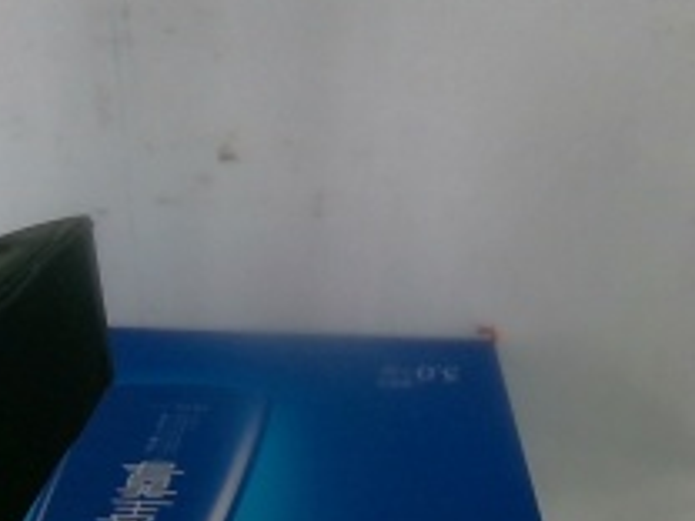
[request] For the log: distance between the spot at (152, 25) and the spot at (409, 275)? (in meters) Round it. Digits only.
[reply] 0.14
[request] Looking at this photo, what's the depth of the spot at (185, 35)? (in meters) Round it. Digits only.
[reply] 0.27
[request] Is it the spot at (409, 275) or the spot at (502, 435) that's farther from the camera?
[reply] spot at (409, 275)
[request] I'd like the distance from the camera to the spot at (653, 429). (in meters) Round it. Digits only.
[reply] 0.34
[request] what is distance of the spot at (152, 25) to the camera
(in meters) Round it. Digits only.
[reply] 0.27
[request] How distant is the spot at (502, 435) from the spot at (449, 272)? (in meters) Round it. Digits only.
[reply] 0.08
